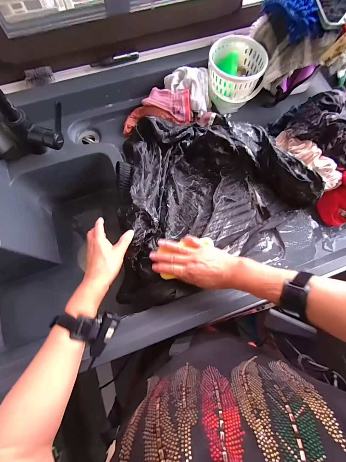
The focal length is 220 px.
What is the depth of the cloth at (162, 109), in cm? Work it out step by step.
Endpoints: (124, 125), (191, 111)
Physical size ≈ 17.9 cm
Apparent size = sqrt((191 - 124)^2 + (125 - 111)^2) = 68 px
Distance = focal length * physical size / apparent size = 220 * 17.9 / 68 = 57.9 cm
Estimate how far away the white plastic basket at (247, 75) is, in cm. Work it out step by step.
Endpoints: (231, 34), (231, 113)
Physical size ≈ 20.0 cm
Apparent size = 113 - 34 = 79 px
Distance = focal length * physical size / apparent size = 220 * 20.0 / 79 = 55.7 cm
